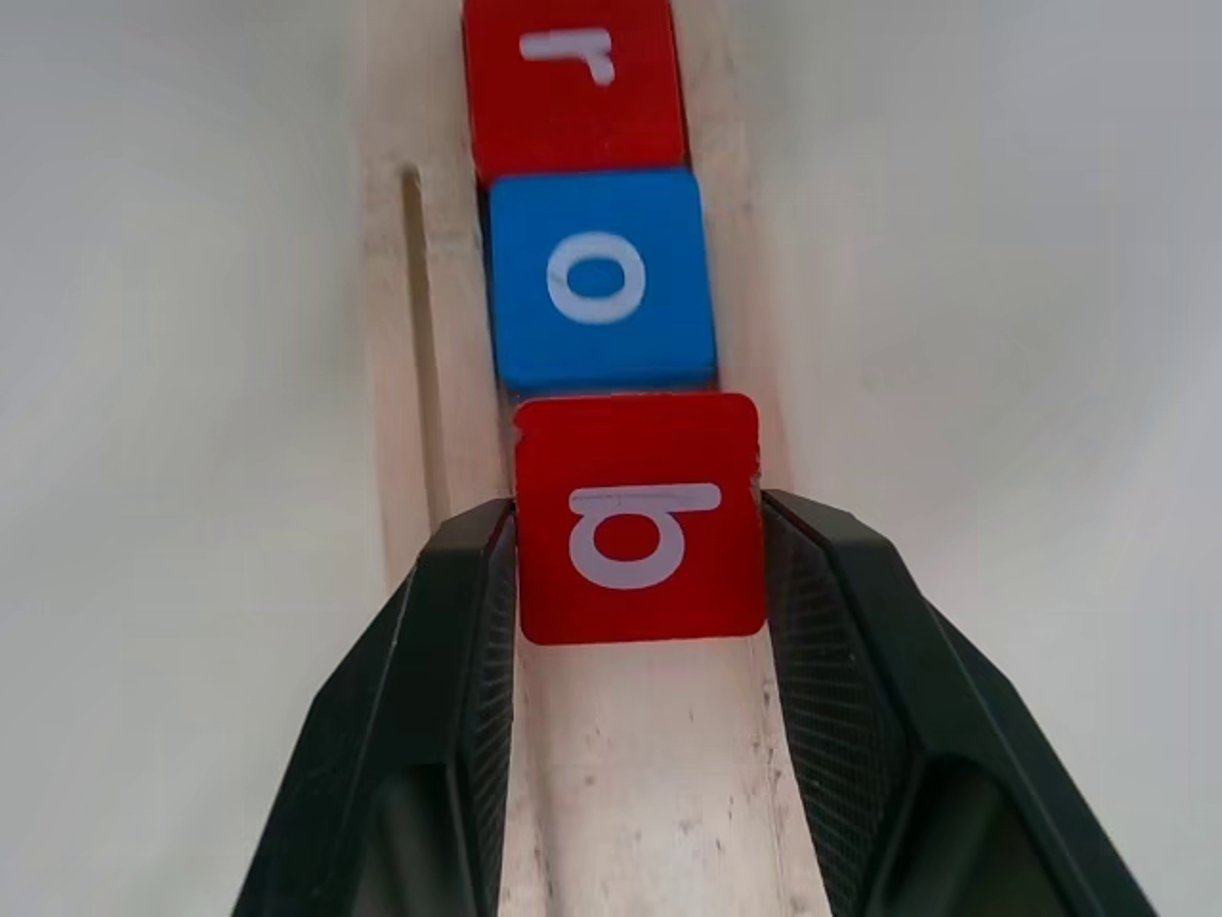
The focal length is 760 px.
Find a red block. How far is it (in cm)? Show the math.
Pixel: (638, 497)
Edges: (633, 395), (644, 639)
Size in pixels = √((644 - 633)² + (639 - 395)²) = 244 px
Real size ≈ 3.1 cm
Depth = focal length × real size / size in pixels = 760 × 3.1 / 244 = 9.7 cm
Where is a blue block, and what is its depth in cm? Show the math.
Pixel: (600, 268)
Edges: (493, 288), (706, 276)
Size in pixels = √((706 - 493)² + (288 - 276)²) = 213 px
Real size ≈ 3.1 cm
Depth = focal length × real size / size in pixels = 760 × 3.1 / 213 = 11.1 cm
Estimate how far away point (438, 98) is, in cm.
11.7
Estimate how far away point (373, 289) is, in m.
0.115
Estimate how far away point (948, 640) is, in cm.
6.5
